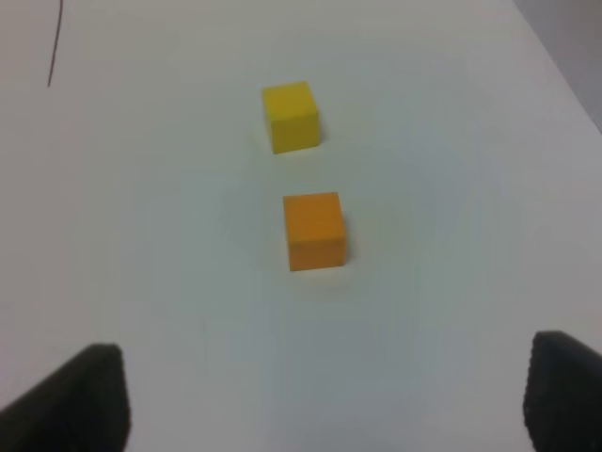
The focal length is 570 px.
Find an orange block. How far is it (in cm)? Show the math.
Position in the image: (314, 232)
Edges: (312, 194), (319, 268)
Size in pixels = sqrt((319 - 312)^2 + (268 - 194)^2) = 74 px
True size ≈ 5.4 cm
Distance from the camera = focal length * true size / size in pixels = 570 * 5.4 / 74 = 41.6 cm
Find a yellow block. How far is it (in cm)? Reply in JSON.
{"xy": [291, 116], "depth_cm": 46.0}
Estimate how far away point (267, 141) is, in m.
0.499
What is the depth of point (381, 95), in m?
0.540
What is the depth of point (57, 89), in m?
0.537
